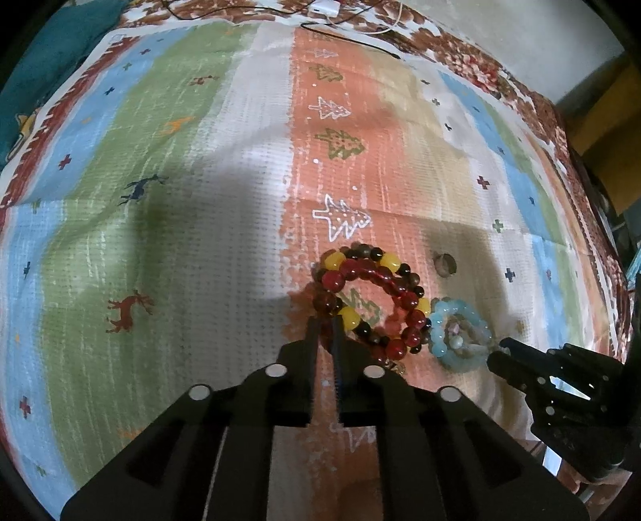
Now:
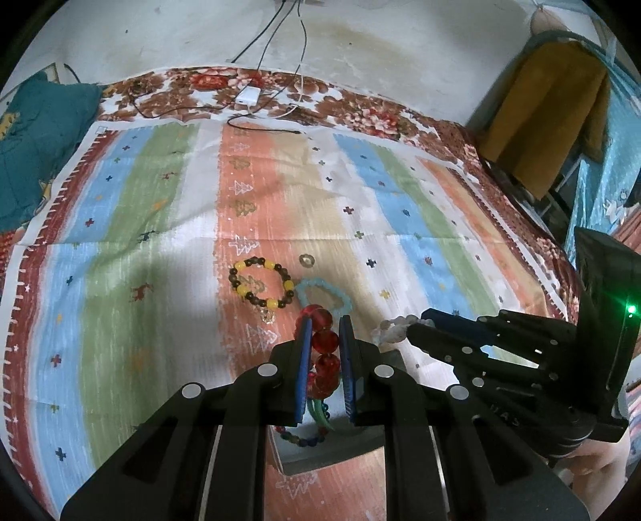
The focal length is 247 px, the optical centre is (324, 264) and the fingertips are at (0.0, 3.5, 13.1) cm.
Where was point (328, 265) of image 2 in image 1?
[469, 273]
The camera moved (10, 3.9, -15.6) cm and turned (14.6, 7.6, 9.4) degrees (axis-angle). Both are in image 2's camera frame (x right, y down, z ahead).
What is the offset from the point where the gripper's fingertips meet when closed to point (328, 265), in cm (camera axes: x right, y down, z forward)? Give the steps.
Match in image 1: (469, 273)
Lens distortion: too large to triangulate
Estimated depth ≈ 35.7 cm
Right of the camera ≈ 0.5 cm
Down from the camera ≈ 0.0 cm
Offset = (right, down, depth) − fingertips = (0.5, 0.0, 35.7) − (0.0, 3.5, 13.1) = (0.5, -3.5, 22.6) cm
Would the fingertips close on that exact spot? no
